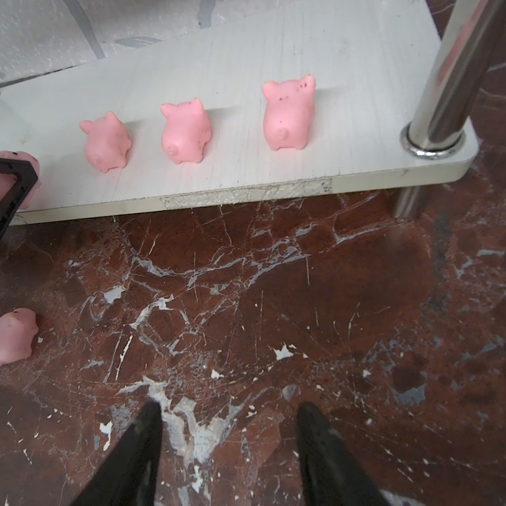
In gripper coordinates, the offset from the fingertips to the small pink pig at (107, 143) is 8 centimetres to the left, 5 centimetres up and 17 centimetres forward.
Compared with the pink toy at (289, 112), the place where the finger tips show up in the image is lower.
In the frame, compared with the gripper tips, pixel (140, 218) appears higher.
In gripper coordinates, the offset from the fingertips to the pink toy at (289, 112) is 4 centimetres to the right, 8 centimetres up and 13 centimetres forward.
